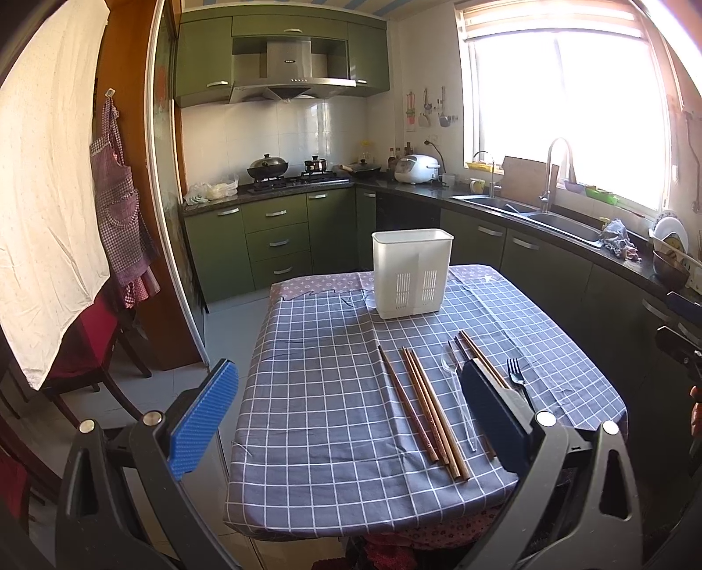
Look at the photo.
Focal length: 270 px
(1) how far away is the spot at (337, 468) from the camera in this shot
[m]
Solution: Approximately 0.25 m.
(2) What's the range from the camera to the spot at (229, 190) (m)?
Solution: 1.75 m, roughly.
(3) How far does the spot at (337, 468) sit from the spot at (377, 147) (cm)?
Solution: My estimate is 249 cm.
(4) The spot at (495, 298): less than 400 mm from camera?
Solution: no
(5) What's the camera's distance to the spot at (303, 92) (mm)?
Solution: 1673 mm from the camera.
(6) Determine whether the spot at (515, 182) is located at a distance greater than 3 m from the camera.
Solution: no
